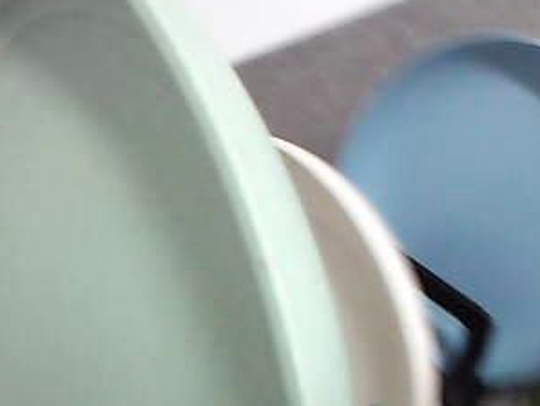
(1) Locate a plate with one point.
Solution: <58, 254>
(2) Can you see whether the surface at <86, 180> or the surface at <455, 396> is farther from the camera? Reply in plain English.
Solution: The farther one is the surface at <455, 396>.
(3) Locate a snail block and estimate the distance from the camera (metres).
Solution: I don't see a snail block.
